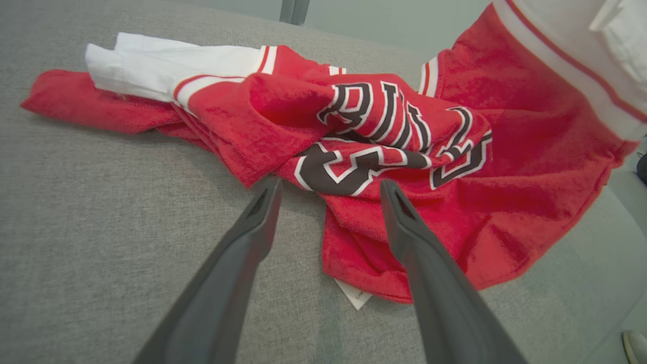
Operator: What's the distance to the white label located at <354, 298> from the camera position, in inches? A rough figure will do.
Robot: 5 inches
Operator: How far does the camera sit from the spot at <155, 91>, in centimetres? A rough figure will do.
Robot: 13 centimetres
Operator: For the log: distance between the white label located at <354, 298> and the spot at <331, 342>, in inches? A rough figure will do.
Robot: 1 inch
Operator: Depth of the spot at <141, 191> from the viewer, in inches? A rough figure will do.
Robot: 5 inches
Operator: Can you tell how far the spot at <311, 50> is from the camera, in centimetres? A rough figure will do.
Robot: 28 centimetres
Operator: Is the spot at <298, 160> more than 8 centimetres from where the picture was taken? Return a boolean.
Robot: true
